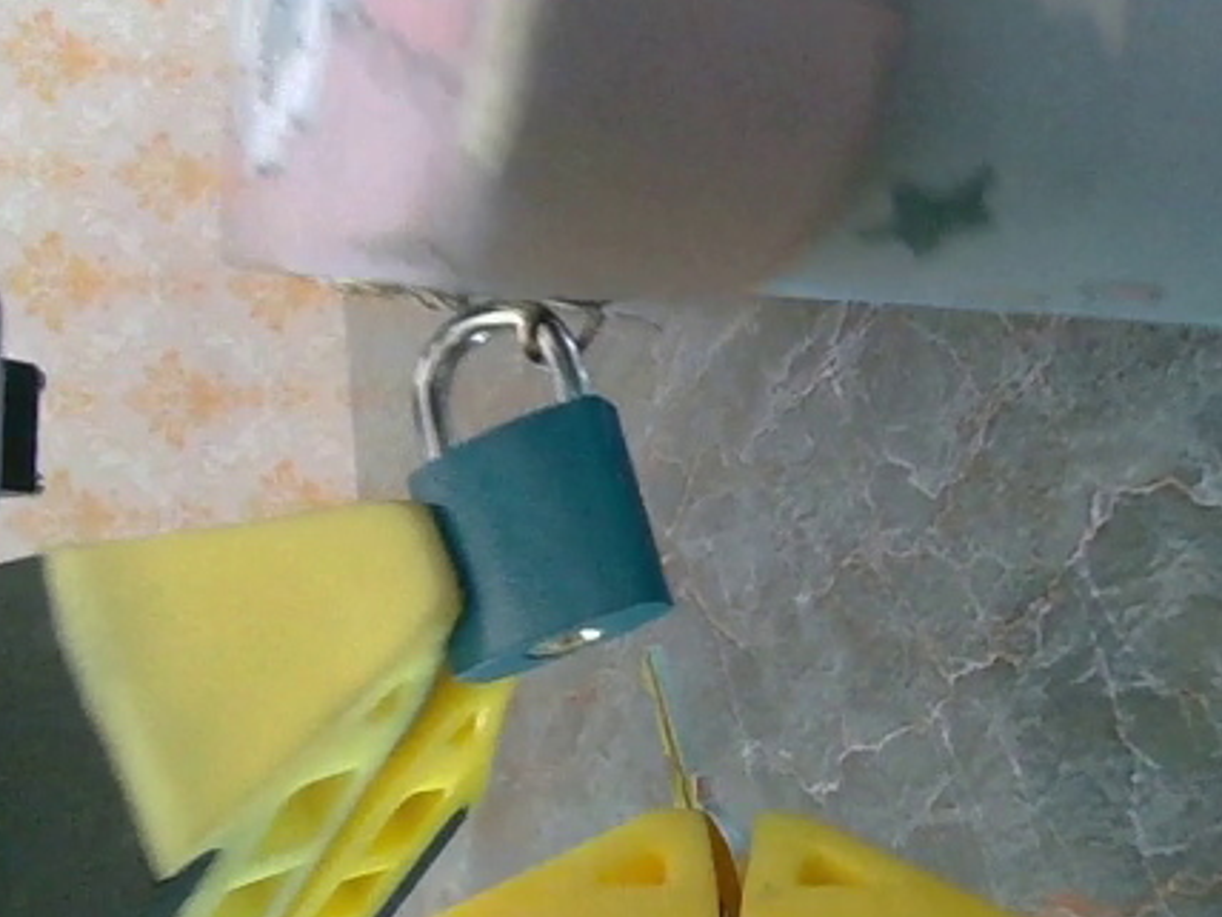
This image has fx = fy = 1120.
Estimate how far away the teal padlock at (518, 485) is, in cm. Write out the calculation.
Physical size ~ 2.2 cm
Edges: (432, 510), (630, 454)
Size in the image = sqrt((630 - 432)**2 + (510 - 454)**2) = 206 px
Distance from the camera = focal length * physical size / size in the image = 1120 * 2.2 / 206 = 12.0 cm
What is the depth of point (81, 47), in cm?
68.4
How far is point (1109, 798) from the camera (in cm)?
12.6
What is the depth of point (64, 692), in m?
0.108
